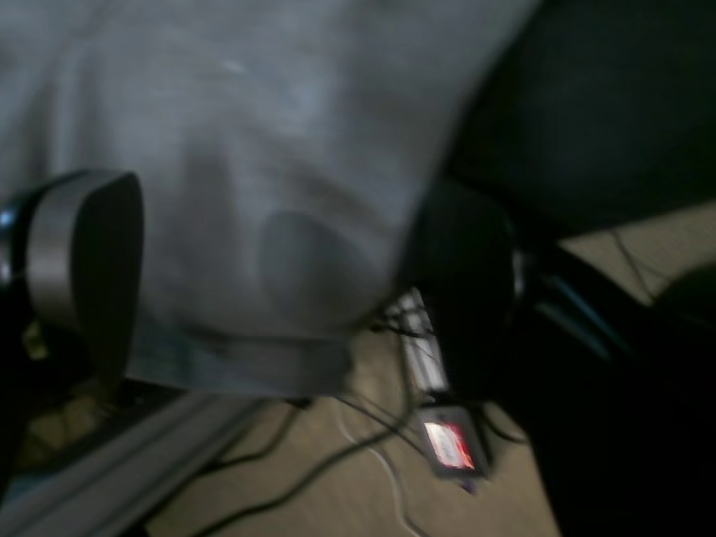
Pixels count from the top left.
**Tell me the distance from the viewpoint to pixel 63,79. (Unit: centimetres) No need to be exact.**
Roughly 16 cm

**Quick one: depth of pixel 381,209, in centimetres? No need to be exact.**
Roughly 13 cm

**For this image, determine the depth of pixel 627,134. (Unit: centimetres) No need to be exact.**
Roughly 11 cm

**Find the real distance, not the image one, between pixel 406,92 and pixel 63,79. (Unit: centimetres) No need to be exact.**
Roughly 12 cm

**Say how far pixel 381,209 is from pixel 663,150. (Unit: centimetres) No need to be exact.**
Roughly 6 cm

